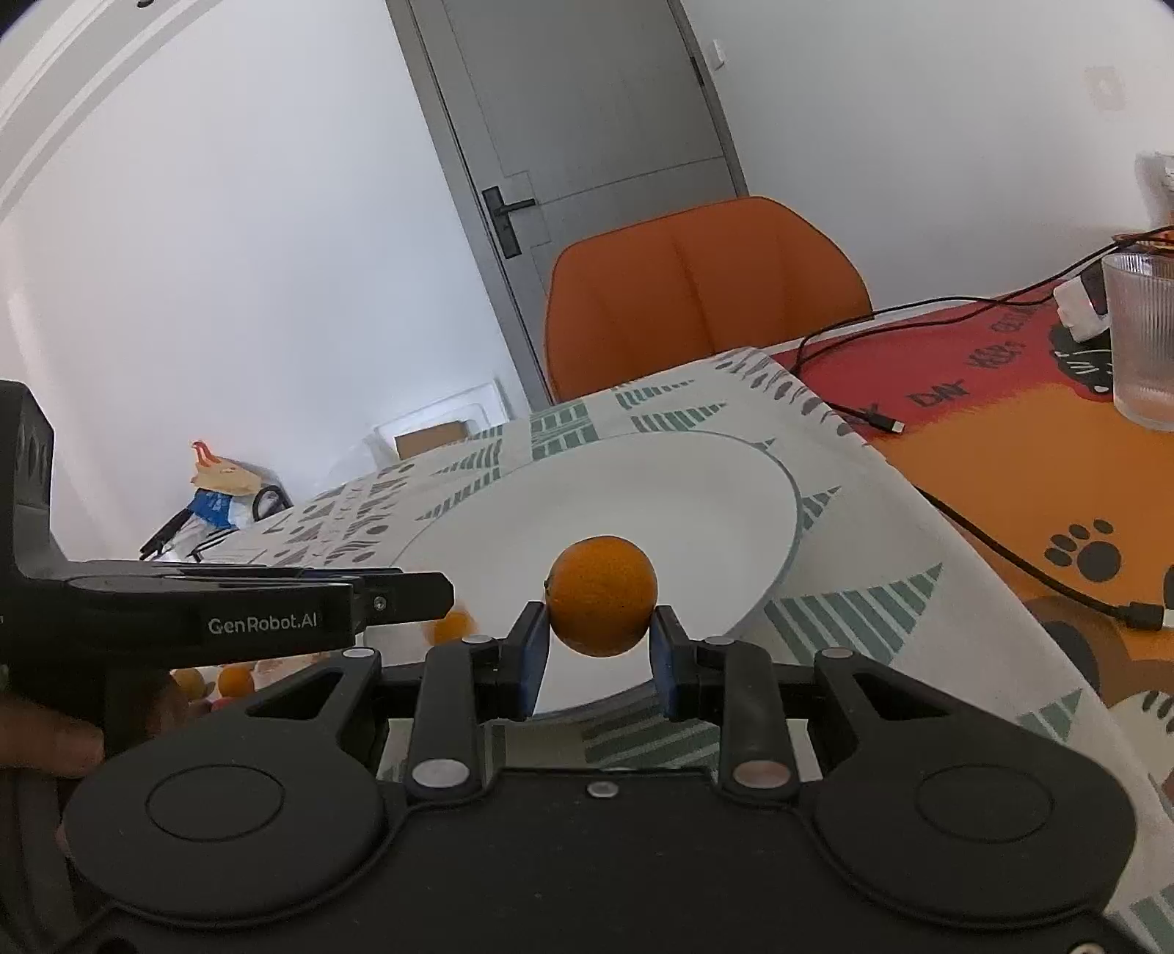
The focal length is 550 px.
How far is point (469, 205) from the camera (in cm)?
148.2
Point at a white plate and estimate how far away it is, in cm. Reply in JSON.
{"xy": [711, 508], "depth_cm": 26.7}
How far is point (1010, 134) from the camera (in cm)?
47.3
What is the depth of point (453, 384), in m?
1.72
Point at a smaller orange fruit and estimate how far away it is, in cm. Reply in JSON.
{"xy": [234, 680], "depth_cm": 25.8}
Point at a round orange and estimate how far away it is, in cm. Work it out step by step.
Position in the image: (601, 588)
Opposite edges: (601, 536), (601, 657)
Size in the image = 657 - 536 = 121 px
Physical size ≈ 3.1 cm
Distance = focal length × physical size / size in the image = 550 × 3.1 / 121 = 14.1 cm
